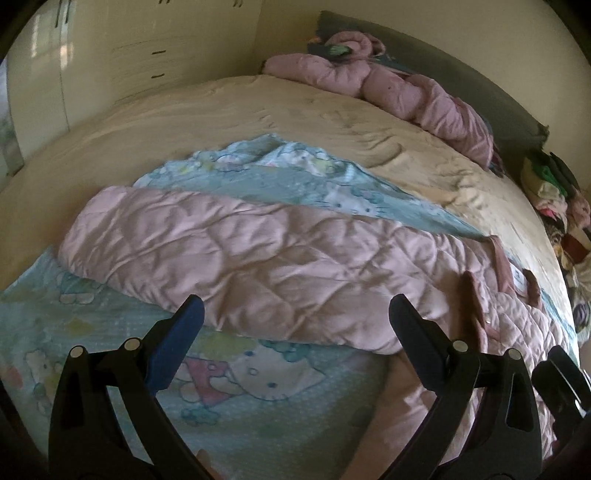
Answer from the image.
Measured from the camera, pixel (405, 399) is 14.3cm away.
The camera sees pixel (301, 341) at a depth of 17.5cm.
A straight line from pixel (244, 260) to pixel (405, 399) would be 20.2cm long.
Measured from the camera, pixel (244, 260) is 21.7cm away.
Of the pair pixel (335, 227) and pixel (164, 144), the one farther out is pixel (164, 144).
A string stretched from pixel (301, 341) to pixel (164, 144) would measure 44.8cm.
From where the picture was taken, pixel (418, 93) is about 87.9cm away.
